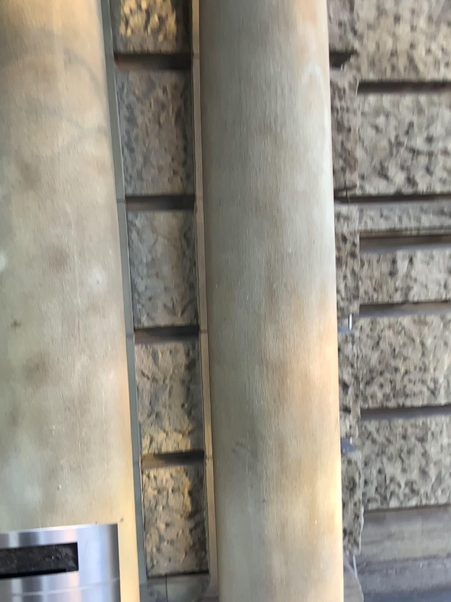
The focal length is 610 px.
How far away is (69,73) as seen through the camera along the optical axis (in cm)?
167

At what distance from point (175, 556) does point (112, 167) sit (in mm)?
1592

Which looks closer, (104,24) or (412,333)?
(104,24)

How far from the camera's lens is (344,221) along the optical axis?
112 inches

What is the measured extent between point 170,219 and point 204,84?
643mm

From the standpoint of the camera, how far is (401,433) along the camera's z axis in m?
2.96

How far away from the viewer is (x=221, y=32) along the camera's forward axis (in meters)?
1.72

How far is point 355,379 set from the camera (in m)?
2.89

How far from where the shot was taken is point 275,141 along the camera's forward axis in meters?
1.70

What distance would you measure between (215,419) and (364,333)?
4.11 ft

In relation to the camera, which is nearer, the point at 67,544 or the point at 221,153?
the point at 67,544

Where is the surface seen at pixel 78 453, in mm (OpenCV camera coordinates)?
(-421, 437, 1735)

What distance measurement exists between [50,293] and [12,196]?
0.28m

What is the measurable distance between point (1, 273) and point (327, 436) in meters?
1.05

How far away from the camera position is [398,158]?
111 inches

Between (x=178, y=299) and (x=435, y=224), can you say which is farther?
(x=435, y=224)

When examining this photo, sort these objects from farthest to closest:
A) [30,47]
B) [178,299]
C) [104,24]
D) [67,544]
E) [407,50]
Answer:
1. [407,50]
2. [178,299]
3. [104,24]
4. [30,47]
5. [67,544]

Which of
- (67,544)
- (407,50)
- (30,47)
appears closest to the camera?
(67,544)

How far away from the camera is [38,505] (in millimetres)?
1713

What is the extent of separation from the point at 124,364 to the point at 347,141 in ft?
5.30

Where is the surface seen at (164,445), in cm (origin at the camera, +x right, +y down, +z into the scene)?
(-25, 58, 243)

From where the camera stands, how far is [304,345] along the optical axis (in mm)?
1769

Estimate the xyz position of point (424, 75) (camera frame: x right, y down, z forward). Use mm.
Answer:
(917, -1036, 2801)
